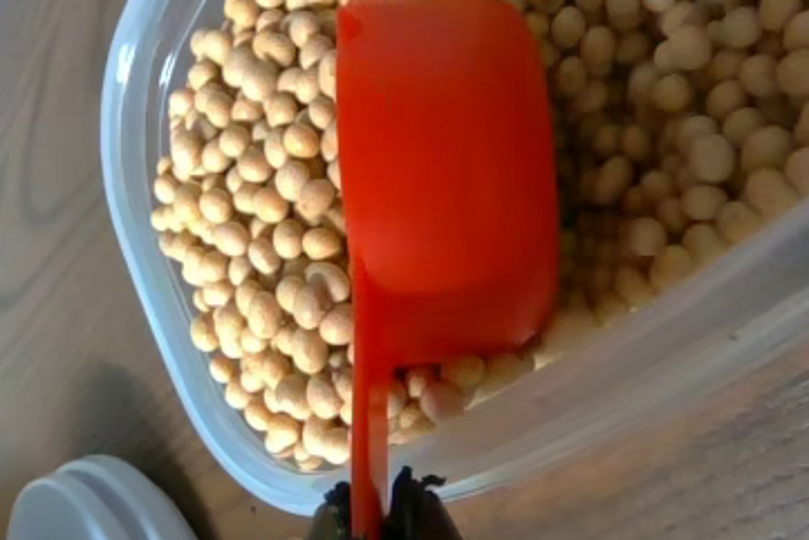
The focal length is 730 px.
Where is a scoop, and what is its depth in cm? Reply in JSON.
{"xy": [444, 110], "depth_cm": 10.3}
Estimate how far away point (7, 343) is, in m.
0.429
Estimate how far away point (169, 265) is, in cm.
16.2
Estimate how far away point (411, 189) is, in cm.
10.2
